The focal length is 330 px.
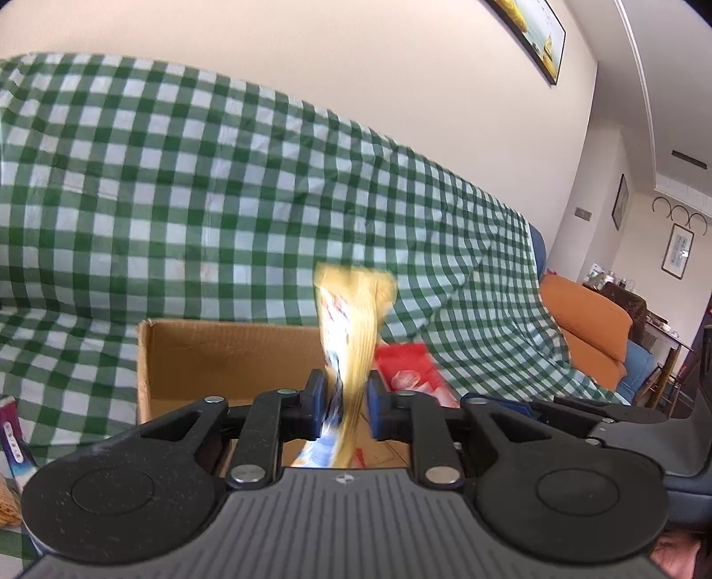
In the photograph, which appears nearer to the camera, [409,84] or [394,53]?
[394,53]

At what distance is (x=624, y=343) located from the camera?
3.071ft

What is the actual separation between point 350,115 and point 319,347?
61.6cm

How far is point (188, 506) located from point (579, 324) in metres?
1.370

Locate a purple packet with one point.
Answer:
[11, 432]

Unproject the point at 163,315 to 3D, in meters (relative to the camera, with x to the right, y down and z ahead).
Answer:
(-0.286, 0.028, 0.458)

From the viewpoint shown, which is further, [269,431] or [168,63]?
[168,63]

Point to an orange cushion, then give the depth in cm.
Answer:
[587, 320], 103.7 cm

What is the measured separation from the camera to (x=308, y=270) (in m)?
0.626

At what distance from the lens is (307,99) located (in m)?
0.664

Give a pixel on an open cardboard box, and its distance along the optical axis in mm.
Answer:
[222,356], 332 mm

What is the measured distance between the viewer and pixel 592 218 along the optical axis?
93.76 inches

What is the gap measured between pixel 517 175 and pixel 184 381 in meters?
1.450

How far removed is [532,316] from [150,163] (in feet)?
4.063

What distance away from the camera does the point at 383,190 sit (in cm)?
71.4

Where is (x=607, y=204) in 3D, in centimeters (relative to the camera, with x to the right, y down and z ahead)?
(248.8, -88.6, 234.3)

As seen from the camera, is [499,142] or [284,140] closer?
[284,140]

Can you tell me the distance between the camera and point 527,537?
0.038 meters

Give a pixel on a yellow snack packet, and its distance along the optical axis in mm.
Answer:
(356,311), 141 mm

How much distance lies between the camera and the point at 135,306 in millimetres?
429

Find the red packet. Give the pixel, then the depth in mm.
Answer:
(409, 373), 203 mm

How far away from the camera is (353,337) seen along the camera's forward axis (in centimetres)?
13.9
